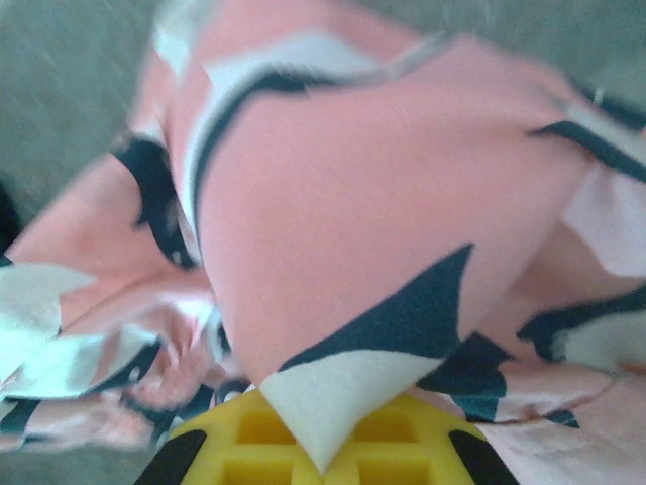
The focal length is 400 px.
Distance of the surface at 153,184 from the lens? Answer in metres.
0.188 m
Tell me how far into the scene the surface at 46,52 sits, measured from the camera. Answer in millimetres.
413 mm
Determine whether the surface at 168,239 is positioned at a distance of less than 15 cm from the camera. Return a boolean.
false
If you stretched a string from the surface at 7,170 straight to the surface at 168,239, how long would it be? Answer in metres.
0.406 m
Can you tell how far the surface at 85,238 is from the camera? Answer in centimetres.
17.7 cm
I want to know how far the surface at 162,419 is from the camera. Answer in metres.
0.193 m
